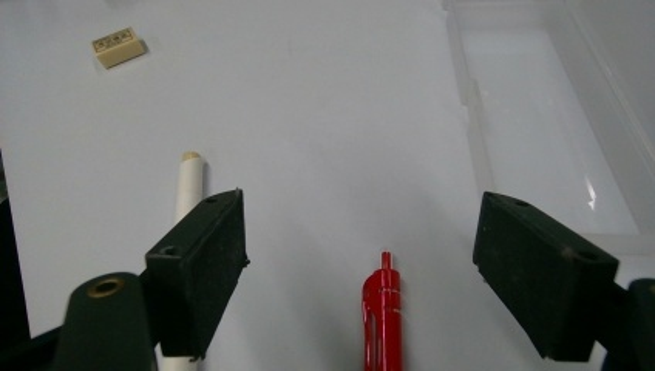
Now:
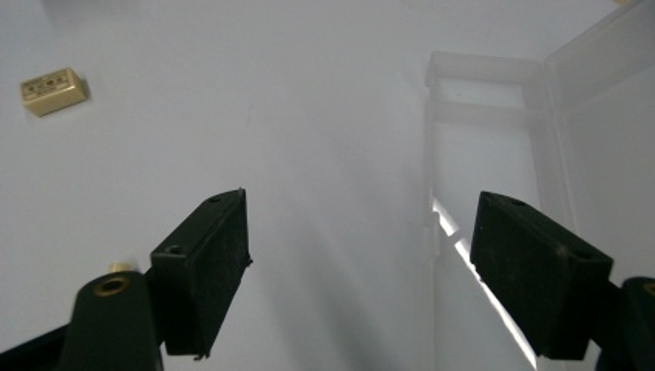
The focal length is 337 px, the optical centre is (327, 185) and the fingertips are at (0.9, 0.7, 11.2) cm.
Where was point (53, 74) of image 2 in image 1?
[118, 32]
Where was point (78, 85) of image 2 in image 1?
[138, 40]
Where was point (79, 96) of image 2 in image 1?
[139, 49]
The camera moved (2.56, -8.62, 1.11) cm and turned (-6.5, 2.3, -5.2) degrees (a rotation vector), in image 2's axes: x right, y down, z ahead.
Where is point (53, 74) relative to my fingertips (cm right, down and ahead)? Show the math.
Same point in image 1: (118, 32)
Lens distortion: small
Corrected for the turn = (118, 32) rotated by (6.5, -2.3, 5.2) degrees = (102, -43)
Shift in y = -43 - 74 = -117 px
Pixels from centre = -43 - 185 = -228 px
Depth = (focal length * move down - pixels from centre * move ahead) / shift = (337 * (-8.62) - (-228) * 1.11) / (-117) = (-2904.94 - (-253.08)) / (-117) = -2651.86 / (-117) = 22.7 cm
Right of the camera ≈ -18.7 cm
Down from the camera ≈ -7.5 cm
From the fingertips = (right, down, depth) - fingertips = (-18.7, -7.5, 22.7) - (0.9, 0.7, 11.2) = (-19.6, -8.2, 11.5) cm
Between the fingers? no
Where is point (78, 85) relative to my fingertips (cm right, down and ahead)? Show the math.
Same point in image 1: (138, 40)
Lens distortion: small
Corrected for the turn = (138, 40) rotated by (6.5, -2.3, 5.2) degrees = (124, -31)
Shift in y = -31 - 85 = -116 px
Pixels from centre = -31 - 185 = -216 px
Depth = (focal length * move down - pixels from centre * move ahead) / shift = (337 * (-8.62) - (-216) * 1.11) / (-116) = (-2904.94 - (-239.76)) / (-116) = -2665.18 / (-116) = 23.0 cm
Right of the camera ≈ -17.2 cm
Down from the camera ≈ -6.8 cm
From the fingertips = (right, down, depth) - fingertips = (-17.2, -6.8, 23.0) - (0.9, 0.7, 11.2) = (-18.1, -7.5, 11.8) cm
Between the fingers? no
